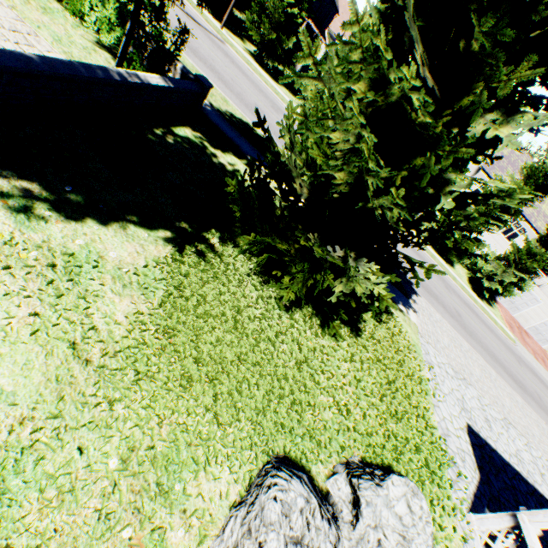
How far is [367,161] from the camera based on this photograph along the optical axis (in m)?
3.58

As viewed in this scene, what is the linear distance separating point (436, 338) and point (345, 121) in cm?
1021

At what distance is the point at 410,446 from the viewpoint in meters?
5.88

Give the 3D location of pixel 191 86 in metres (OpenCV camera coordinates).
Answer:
(-2.30, -5.24, 7.63)

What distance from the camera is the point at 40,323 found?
2.99 metres

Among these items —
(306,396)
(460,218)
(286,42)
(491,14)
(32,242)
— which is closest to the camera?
(491,14)

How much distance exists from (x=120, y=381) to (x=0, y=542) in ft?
4.51

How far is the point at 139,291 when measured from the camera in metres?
3.96

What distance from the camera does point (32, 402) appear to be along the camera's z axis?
2.59 meters

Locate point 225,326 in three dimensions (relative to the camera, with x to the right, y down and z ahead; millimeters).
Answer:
(-792, 863, 4488)

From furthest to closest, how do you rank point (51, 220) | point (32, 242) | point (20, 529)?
point (51, 220)
point (32, 242)
point (20, 529)

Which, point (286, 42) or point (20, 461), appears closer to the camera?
point (20, 461)

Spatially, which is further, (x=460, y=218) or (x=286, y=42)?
(x=460, y=218)

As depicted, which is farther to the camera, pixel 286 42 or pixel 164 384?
pixel 286 42

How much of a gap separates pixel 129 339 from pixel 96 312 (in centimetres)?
52

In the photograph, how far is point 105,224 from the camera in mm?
4238

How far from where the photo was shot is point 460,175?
3994mm

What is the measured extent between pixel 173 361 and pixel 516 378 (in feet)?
67.7

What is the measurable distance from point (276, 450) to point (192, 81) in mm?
9156

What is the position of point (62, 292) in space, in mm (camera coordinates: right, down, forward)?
(-2553, 222, 3301)

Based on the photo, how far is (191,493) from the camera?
2914 millimetres

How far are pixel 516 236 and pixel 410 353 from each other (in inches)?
1397

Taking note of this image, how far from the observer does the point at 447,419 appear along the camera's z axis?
303 inches
